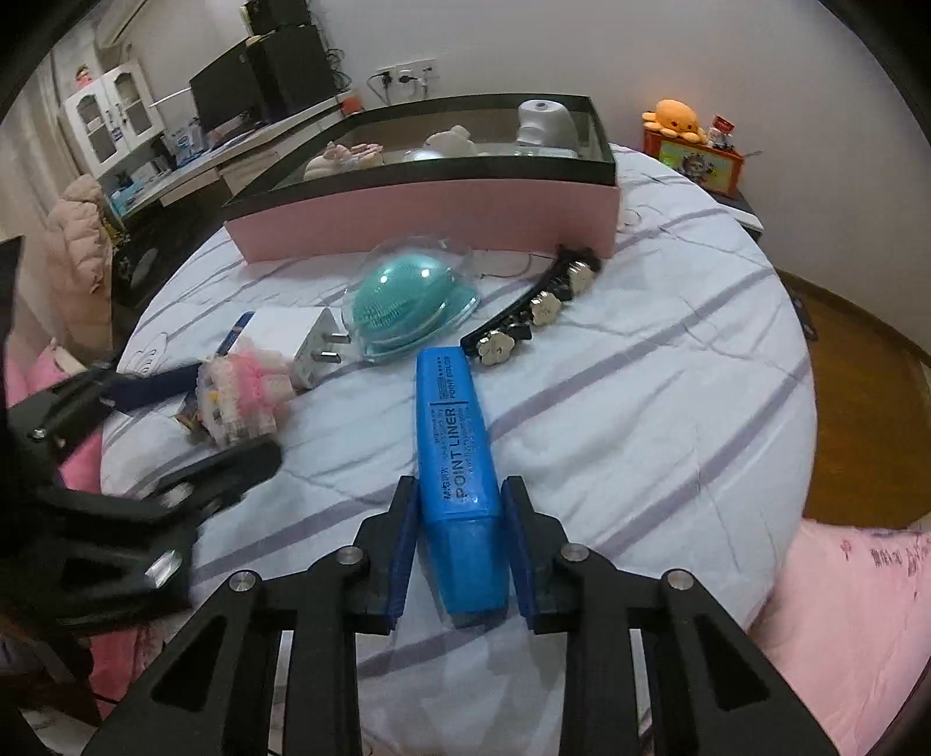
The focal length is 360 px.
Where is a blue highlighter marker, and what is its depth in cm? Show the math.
Position in the image: (454, 431)
Endpoints: (421, 490), (497, 481)
Apparent size = sqrt((497 - 421)**2 + (490 - 481)**2) = 77 px
Real size ~ 2.4 cm
Distance = focal length * real size / apparent size = 360 * 2.4 / 77 = 11.2 cm
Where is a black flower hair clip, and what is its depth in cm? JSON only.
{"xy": [530, 309], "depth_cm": 15.4}
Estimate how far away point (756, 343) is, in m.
0.133
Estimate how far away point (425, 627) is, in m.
0.096
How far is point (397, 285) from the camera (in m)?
0.156
